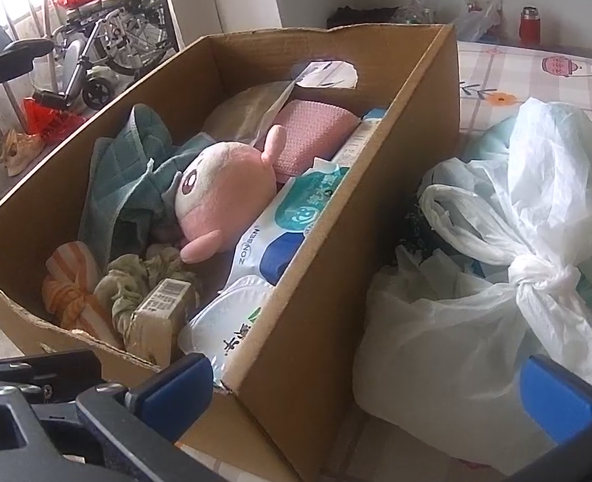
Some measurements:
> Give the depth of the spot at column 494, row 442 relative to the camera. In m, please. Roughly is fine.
Maybe 0.21 meters.
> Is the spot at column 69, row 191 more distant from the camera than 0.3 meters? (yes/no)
yes
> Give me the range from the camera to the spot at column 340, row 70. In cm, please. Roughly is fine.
Approximately 48 centimeters.
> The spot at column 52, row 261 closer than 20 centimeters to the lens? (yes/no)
no
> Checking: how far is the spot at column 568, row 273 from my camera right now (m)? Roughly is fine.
Somewhere near 0.19 meters.
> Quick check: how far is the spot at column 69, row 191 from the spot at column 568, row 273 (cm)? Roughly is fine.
Around 39 centimeters, point to point.
